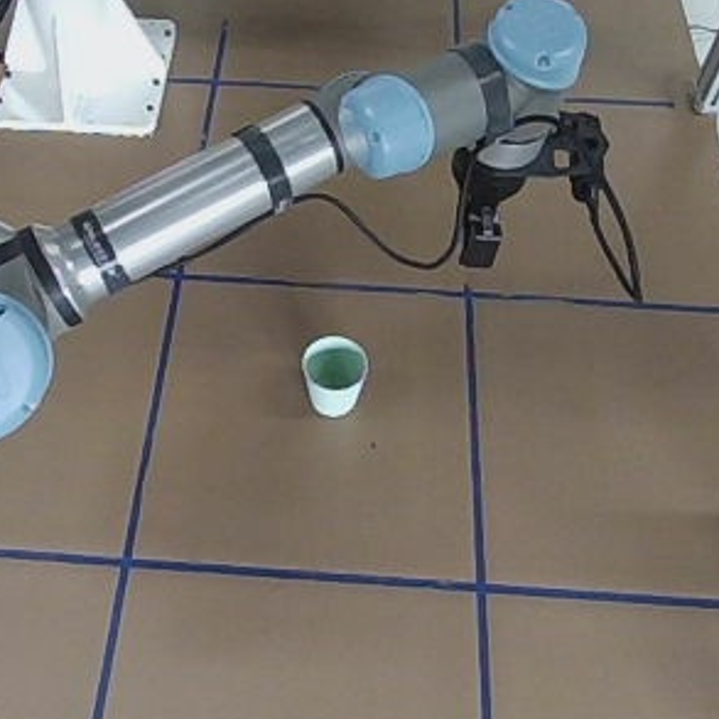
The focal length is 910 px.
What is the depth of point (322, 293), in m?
1.236
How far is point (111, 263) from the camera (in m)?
0.781
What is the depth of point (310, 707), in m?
0.934
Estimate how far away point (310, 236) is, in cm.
129.5
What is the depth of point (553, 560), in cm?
102.6
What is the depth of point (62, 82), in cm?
138.3
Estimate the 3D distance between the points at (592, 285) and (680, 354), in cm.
14.6
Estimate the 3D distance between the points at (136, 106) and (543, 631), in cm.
96.1
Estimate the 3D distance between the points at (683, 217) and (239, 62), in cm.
74.0
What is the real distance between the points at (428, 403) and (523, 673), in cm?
33.2
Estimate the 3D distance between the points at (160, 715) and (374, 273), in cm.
62.2
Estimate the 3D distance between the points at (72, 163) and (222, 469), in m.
0.566
